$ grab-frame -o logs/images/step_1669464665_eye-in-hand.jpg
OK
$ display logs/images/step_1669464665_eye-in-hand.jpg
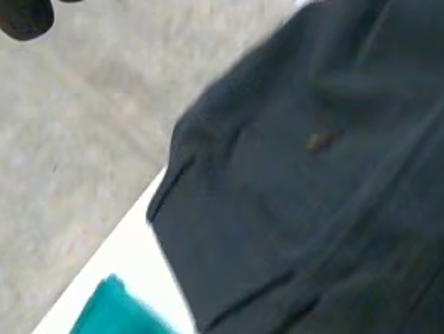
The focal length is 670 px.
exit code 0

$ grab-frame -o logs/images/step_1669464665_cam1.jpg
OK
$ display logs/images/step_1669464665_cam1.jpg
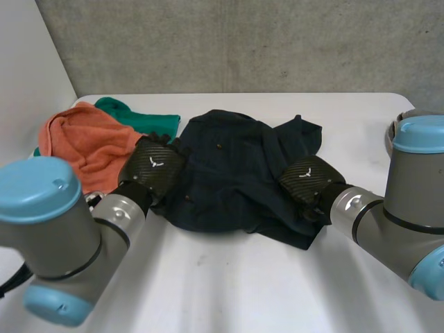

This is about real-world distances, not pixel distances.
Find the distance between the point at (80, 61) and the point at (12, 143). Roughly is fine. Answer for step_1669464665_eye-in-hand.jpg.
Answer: ~11 centimetres
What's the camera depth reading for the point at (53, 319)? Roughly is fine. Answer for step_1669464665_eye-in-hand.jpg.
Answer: ~65 centimetres
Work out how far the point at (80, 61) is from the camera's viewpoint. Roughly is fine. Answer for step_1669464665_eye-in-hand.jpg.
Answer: ~69 centimetres
